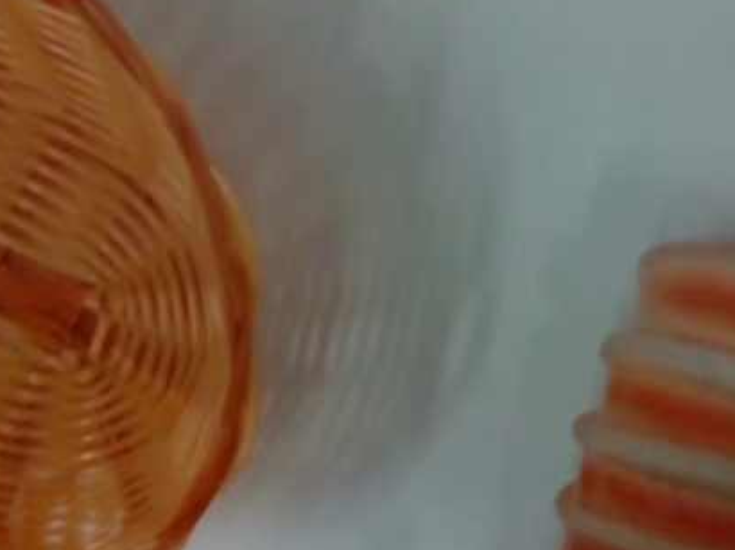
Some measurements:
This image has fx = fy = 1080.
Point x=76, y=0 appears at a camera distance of 22.1 cm.
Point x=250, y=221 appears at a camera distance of 24.9 cm.
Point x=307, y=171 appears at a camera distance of 24.6 cm.
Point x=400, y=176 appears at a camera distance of 24.0 cm.
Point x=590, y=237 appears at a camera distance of 22.6 cm.
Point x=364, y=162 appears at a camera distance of 24.3 cm.
